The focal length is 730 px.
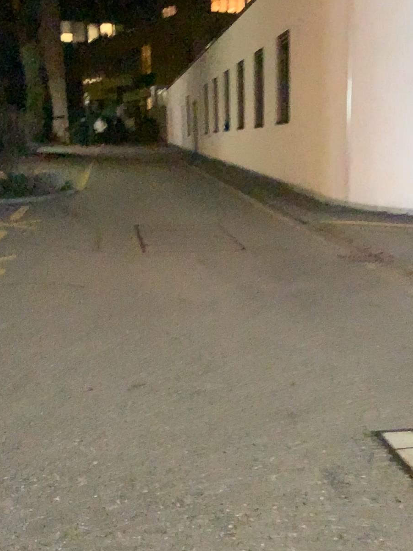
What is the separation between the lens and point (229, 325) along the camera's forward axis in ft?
15.9

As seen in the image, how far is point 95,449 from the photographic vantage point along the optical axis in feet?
10.4

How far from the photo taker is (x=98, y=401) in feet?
12.2

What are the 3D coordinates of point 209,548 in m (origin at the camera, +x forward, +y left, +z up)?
(2.42, -0.01, -0.92)

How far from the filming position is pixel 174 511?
2.67 metres

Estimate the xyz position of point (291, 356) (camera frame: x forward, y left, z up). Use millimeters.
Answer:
(4378, -513, -489)

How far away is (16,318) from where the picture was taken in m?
4.96

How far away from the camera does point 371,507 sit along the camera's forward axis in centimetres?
268

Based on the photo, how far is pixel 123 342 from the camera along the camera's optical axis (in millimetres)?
4578

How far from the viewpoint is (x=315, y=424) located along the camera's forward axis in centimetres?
346

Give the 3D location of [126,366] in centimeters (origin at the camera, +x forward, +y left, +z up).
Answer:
(421, 46, -53)

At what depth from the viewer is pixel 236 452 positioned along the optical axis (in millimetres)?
3157
